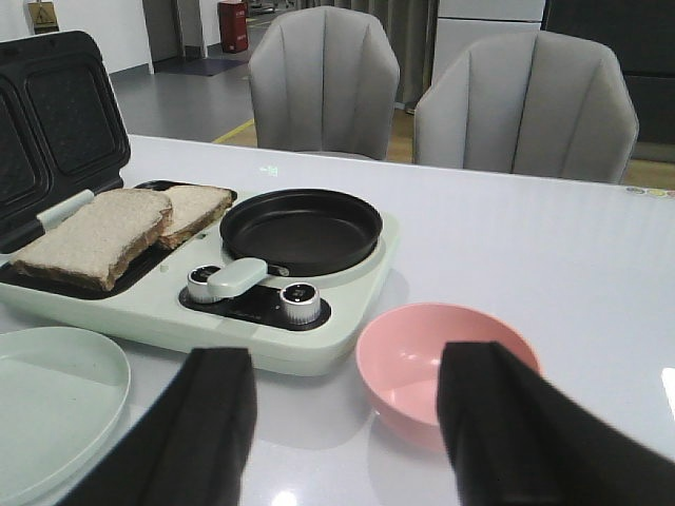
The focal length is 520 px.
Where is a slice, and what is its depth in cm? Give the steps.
Position in the image: (88, 252)
Edge pixels: (52, 279), (168, 197)
Size in pixels = sqrt((168 - 52)^2 + (279 - 197)^2) = 142 px
Actual size: about 13.3 cm
Distance from the camera = focal length * actual size / size in pixels = 520 * 13.3 / 142 = 48.7 cm
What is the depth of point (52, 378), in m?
0.436
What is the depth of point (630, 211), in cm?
73.8
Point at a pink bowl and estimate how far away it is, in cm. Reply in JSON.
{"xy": [399, 347], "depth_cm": 42.8}
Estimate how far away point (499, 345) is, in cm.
10.7
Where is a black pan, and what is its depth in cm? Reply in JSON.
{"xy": [308, 232], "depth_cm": 55.7}
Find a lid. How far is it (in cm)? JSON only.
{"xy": [64, 141], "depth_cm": 58.4}
